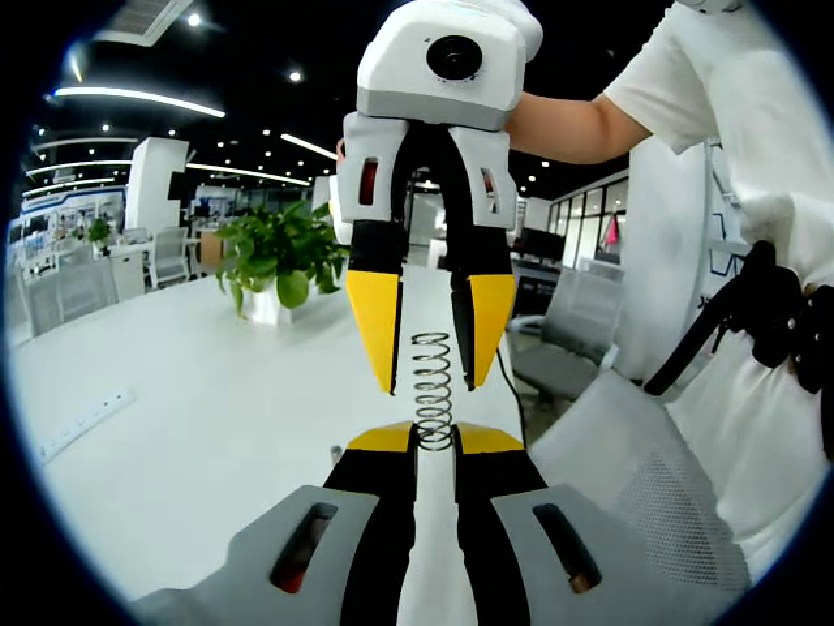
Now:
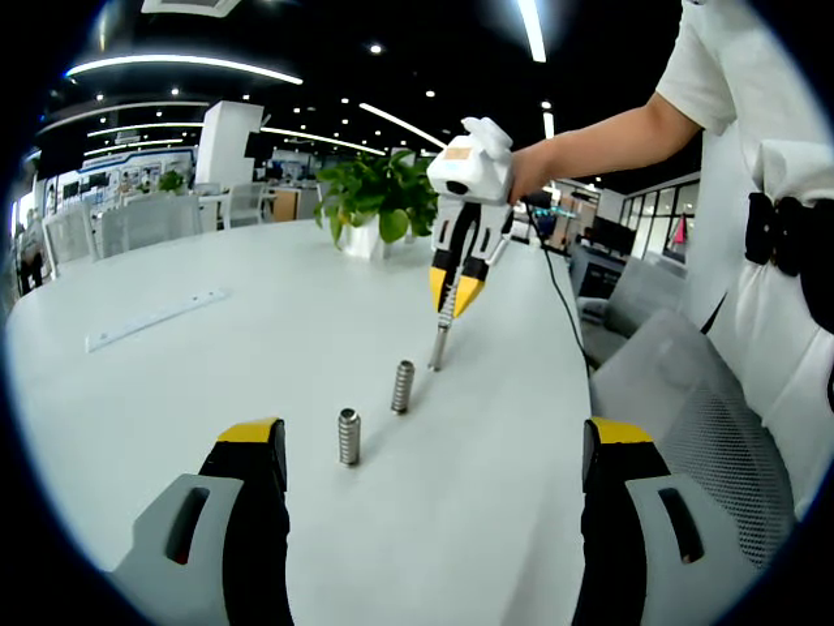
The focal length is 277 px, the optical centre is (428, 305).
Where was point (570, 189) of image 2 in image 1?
hidden
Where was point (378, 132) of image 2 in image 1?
[301, 162]
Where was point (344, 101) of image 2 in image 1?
[266, 132]
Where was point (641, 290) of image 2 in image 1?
[577, 297]
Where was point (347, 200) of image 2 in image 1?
[243, 265]
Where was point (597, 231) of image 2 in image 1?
[526, 242]
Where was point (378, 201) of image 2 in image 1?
[272, 265]
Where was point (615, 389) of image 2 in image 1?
[556, 472]
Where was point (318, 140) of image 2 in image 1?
[243, 174]
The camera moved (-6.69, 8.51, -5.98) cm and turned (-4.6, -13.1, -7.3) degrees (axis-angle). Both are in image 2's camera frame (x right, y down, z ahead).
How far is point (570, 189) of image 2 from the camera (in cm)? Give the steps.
In image 1: hidden, so can't triangulate
Estimated depth ≈ 538.8 cm
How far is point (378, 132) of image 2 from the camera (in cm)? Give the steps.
In image 1: (301, 162)
Lens distortion: too large to triangulate
Estimated depth ≈ 558.6 cm
